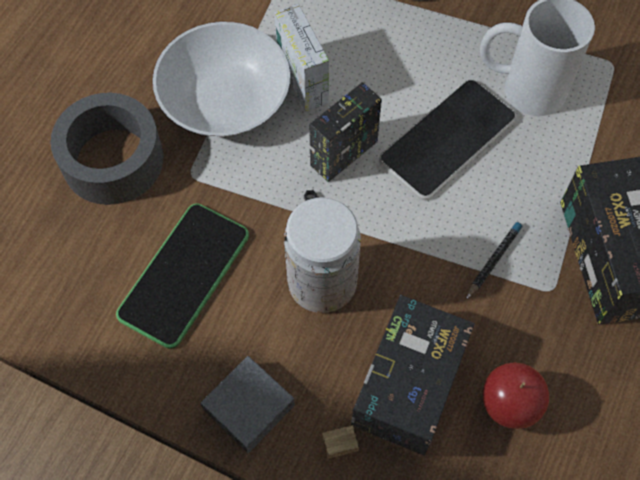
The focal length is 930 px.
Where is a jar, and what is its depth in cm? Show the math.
Location: (322, 254)
Edge pixels: (286, 255), (358, 255)
Size in the image = 358 − 286 = 72 px
True size ≈ 6.4 cm
Distance from the camera = focal length × true size / size in the image = 930 × 6.4 / 72 = 82.7 cm
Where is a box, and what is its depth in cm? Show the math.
Location: (412, 375)
Edge pixels: (386, 439), (438, 309)
Size in the image = √((438 − 386)² + (439 − 309)²) = 140 px
True size ≈ 12.7 cm
Distance from the camera = focal length × true size / size in the image = 930 × 12.7 / 140 = 84.4 cm
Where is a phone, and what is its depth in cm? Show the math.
Location: (447, 139)
Edge pixels: (426, 114), (469, 162)
Size in the image = √((469 − 426)² + (162 − 114)²) = 64 px
True size ≈ 7.2 cm
Distance from the camera = focal length × true size / size in the image = 930 × 7.2 / 64 = 104.6 cm
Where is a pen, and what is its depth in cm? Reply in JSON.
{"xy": [495, 257], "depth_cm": 92.8}
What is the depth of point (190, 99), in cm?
101.5
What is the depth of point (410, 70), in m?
1.04
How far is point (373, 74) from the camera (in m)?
1.03
